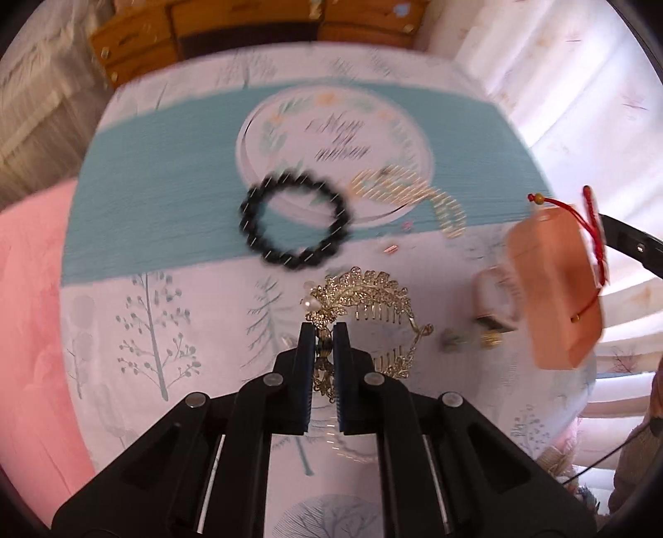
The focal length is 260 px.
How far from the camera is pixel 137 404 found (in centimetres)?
14.5

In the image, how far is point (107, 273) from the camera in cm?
17.6

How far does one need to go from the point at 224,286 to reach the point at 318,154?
151 mm

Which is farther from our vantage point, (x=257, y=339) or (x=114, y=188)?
(x=114, y=188)

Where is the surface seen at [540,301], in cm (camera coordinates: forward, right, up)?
(18.5, 21.6, -4.1)

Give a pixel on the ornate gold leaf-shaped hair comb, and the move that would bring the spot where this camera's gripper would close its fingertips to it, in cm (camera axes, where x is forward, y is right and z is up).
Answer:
(365, 298), offset (0.0, 2.1, 1.5)

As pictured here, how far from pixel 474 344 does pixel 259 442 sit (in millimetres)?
207

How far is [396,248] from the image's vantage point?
0.692ft

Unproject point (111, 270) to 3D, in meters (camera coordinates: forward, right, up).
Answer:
(0.178, -0.202, -0.010)

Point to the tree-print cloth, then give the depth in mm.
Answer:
[166,315], 173 mm

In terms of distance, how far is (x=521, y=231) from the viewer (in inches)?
7.98

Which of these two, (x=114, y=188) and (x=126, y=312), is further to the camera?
(x=114, y=188)

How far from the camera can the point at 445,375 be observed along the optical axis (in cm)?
18.0

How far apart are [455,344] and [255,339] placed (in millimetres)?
164

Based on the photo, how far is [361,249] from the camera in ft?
0.68

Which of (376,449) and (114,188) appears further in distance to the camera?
(114,188)

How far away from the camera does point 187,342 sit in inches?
6.67

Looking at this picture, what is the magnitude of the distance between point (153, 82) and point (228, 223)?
0.33 meters

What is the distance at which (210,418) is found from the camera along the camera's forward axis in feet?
0.20
